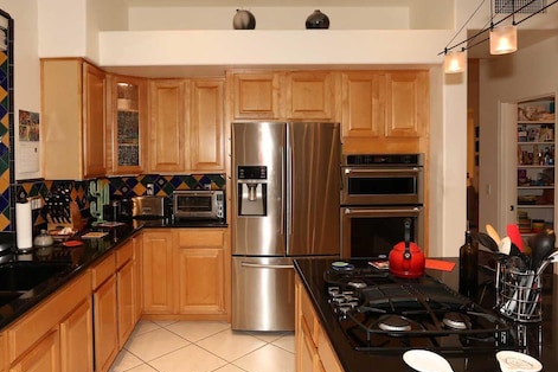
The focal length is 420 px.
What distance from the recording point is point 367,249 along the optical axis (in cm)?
355

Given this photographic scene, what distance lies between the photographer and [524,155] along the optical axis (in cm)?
515

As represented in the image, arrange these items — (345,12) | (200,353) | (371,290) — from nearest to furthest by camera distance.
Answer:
(371,290)
(200,353)
(345,12)

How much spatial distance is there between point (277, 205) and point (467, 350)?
2.24 m

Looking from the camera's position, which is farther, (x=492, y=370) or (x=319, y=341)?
(x=319, y=341)

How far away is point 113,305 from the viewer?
273 cm

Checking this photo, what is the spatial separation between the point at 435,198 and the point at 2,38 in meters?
3.34

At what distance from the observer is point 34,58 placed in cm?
276

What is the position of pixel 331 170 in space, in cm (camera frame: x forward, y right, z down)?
(343, 42, -13)

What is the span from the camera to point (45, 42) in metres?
2.80

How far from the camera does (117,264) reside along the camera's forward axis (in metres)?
2.84

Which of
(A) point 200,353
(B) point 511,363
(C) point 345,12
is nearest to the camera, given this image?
(B) point 511,363

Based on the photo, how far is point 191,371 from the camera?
2.87 m

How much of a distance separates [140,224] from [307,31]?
2128 millimetres

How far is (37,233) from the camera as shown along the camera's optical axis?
2724mm

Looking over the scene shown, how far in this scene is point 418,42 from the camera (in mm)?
3364

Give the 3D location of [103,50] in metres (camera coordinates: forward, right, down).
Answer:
(3.14, -1.38, -1.07)

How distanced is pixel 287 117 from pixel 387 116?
0.86 metres

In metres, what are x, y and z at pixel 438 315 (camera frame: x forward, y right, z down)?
(1.49, 0.54, 0.44)

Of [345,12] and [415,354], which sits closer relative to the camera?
[415,354]

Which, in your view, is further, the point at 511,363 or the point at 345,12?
the point at 345,12

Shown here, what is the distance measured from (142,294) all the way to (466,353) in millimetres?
2921

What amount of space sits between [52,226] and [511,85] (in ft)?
14.6
